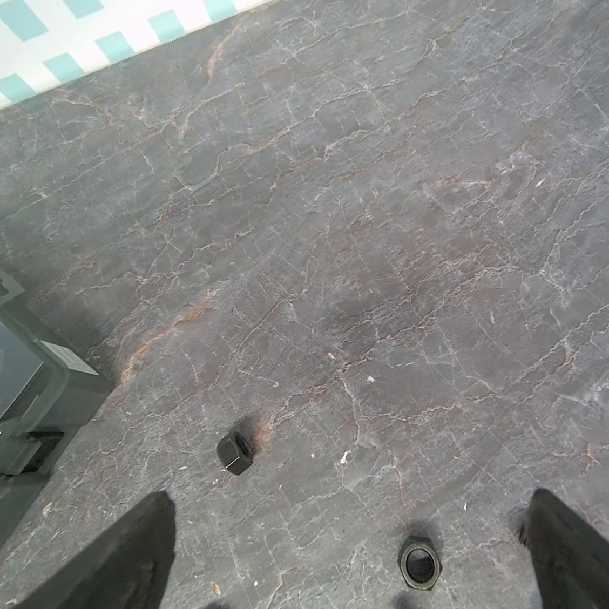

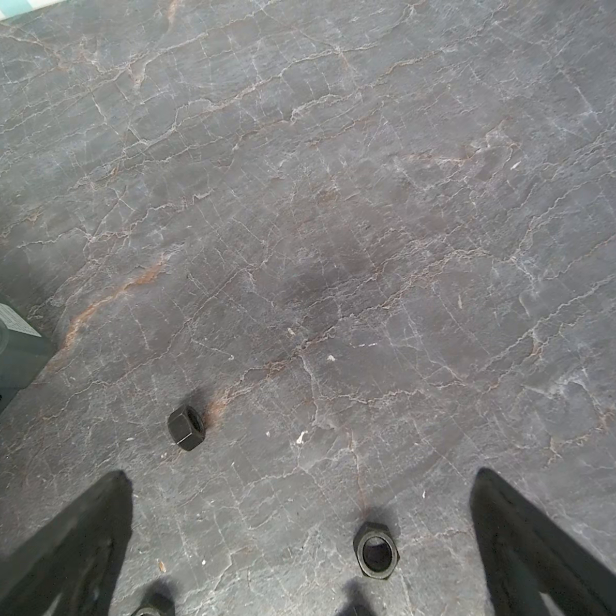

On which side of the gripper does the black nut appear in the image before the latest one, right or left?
Right
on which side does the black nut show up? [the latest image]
Left
